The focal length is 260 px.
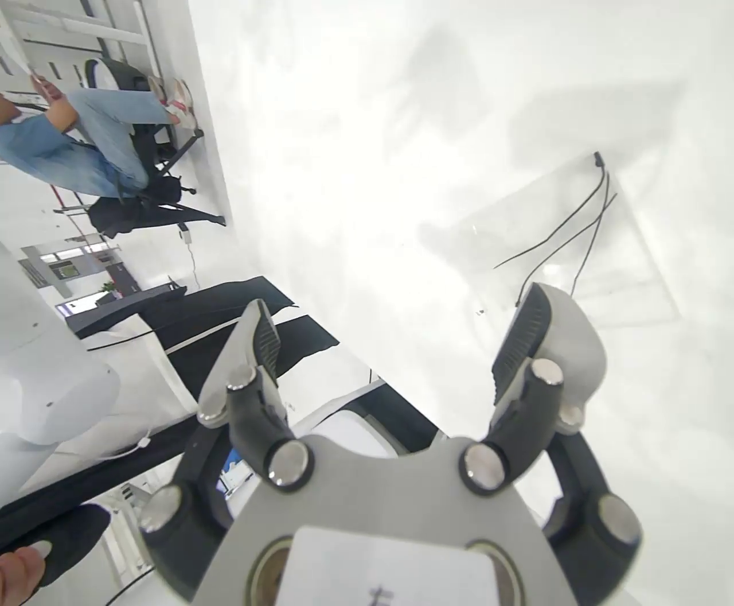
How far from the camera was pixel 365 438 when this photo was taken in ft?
1.36

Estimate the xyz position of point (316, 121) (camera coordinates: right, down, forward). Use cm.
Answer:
(-7.4, -16.6, 26.1)

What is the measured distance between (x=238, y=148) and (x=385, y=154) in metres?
0.27

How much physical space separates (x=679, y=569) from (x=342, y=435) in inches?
14.91

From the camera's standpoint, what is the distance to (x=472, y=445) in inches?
2.36

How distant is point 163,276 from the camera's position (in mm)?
4106

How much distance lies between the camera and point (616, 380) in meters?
0.19

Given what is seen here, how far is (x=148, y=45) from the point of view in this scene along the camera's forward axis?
5.892 ft

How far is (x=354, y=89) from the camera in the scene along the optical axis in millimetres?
223

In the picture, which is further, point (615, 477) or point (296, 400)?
point (296, 400)

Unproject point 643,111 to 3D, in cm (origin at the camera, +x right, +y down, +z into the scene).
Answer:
(12.9, -8.8, 12.9)

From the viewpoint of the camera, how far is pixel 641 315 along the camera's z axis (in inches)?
6.38

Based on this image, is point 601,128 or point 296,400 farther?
point 296,400

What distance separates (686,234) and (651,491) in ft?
0.68

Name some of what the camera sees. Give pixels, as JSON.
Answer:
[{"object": "zip ties", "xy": [565, 222]}]

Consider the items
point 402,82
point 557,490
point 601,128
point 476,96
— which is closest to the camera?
point 601,128

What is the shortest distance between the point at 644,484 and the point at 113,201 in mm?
2648

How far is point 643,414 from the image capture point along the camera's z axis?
184mm
